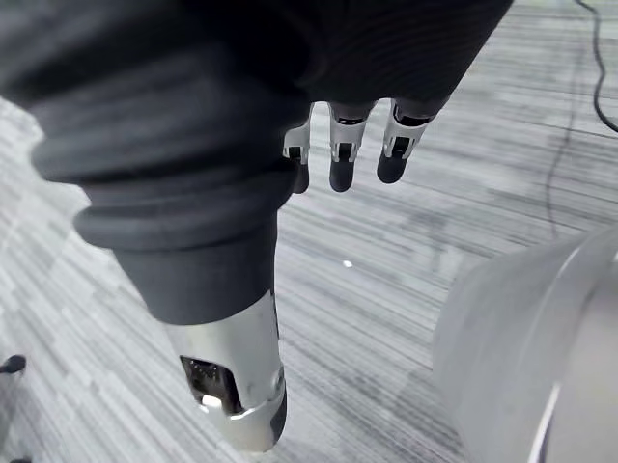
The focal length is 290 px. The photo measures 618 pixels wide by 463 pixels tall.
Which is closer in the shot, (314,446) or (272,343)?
(272,343)

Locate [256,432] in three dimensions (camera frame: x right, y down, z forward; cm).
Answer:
(-1.0, 4.3, 6.6)

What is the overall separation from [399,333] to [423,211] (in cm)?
24.3

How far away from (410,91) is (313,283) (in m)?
0.576

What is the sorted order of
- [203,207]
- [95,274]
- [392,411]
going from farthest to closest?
1. [95,274]
2. [392,411]
3. [203,207]

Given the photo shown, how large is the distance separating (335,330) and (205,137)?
59.1 centimetres

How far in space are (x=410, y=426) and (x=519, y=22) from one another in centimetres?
82.4

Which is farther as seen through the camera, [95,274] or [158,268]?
[95,274]

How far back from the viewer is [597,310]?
21.3 centimetres

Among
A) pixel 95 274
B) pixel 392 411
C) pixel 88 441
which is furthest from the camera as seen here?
pixel 95 274

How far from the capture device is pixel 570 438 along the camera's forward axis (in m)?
0.183

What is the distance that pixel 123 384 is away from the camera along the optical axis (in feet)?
2.546

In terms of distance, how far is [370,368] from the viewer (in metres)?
0.550

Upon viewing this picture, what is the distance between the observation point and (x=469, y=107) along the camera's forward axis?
60.2 cm

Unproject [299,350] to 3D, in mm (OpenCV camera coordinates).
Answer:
(-2, 229, 617)

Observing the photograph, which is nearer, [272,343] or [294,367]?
[272,343]

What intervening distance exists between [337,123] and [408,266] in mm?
471

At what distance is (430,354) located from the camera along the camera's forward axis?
0.515 metres

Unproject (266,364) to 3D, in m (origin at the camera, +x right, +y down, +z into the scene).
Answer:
(-0.007, 0.026, 0.061)

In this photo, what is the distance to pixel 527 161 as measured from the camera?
532mm

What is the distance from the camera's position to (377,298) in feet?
1.905

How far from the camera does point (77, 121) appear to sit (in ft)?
0.160

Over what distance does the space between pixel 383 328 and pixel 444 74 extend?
53.6 centimetres
